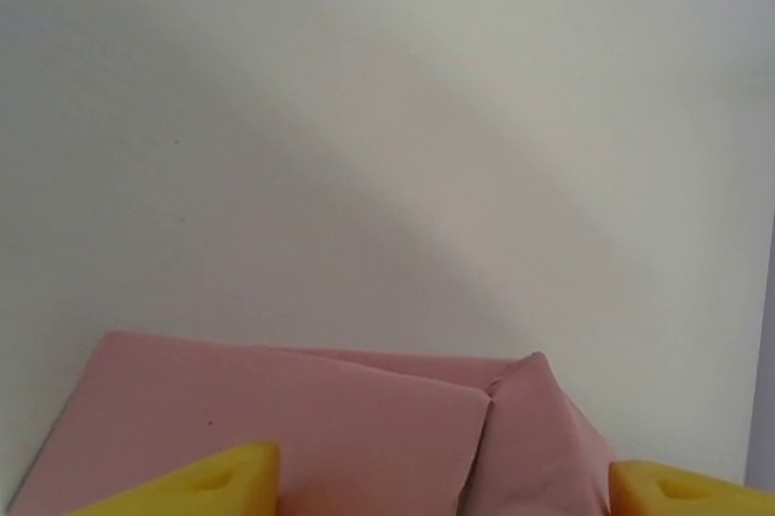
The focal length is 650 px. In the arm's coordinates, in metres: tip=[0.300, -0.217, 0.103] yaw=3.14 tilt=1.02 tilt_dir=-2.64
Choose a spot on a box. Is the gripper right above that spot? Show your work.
Box: pixel (336, 458)
Going straight down, the gripper lands at: (458, 483)
Gap right in the image ≈ -0.007 m
Gap up in the image ≈ 0.002 m
Image right, in the arm's axes = (cos(yaw), sin(yaw)) = (cos(3.14), sin(3.14)) = (-1.000, 0.002)
Image up, in the arm's axes = (-sin(yaw), cos(yaw)) = (-0.002, -1.000)
Move = gap right × image right + gap up × image up = -0.007 × (-1.000, 0.002) + 0.002 × (-0.002, -1.000) = (0.007, -0.002) m
Target = tip + move = (0.300, -0.217) + (0.007, -0.002) = (0.307, -0.219) m
Length of the move = √(0.007² + (-0.002)²) = 0.007 m
Lined up (within 0.02 m)? 0.007 < 0.02, so yes
